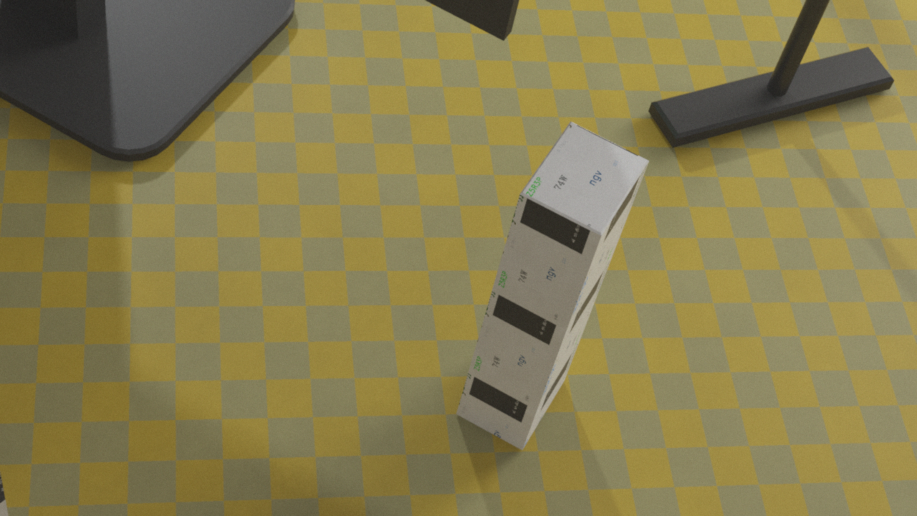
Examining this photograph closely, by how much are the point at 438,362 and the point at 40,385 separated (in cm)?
19.8

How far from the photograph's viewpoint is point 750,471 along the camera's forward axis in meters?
0.78

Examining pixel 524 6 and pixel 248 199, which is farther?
pixel 524 6

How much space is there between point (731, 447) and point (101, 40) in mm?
417

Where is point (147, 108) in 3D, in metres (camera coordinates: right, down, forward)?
(-0.172, -0.083, 0.848)

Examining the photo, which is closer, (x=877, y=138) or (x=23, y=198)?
(x=23, y=198)

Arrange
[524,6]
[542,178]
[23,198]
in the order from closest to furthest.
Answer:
1. [542,178]
2. [23,198]
3. [524,6]

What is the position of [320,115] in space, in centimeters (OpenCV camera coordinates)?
(-7.9, -8.2, 87.7)

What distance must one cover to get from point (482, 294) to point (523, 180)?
8.5 cm

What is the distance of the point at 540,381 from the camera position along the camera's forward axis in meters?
0.72

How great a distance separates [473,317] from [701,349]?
123mm

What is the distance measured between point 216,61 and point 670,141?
0.877 ft

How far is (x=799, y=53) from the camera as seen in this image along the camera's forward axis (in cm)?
89.6

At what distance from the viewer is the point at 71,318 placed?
77.2cm

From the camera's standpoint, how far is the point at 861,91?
94.5 cm

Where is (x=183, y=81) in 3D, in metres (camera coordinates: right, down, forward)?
(-0.155, -0.099, 0.864)

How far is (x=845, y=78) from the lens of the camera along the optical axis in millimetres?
943

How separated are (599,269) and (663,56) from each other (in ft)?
1.00

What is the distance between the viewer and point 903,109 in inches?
37.48

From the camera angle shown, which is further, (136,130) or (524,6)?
(524,6)

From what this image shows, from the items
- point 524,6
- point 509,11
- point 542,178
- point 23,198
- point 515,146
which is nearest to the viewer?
point 542,178

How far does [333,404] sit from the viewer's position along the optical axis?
0.77m

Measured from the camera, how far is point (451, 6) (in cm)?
73.9
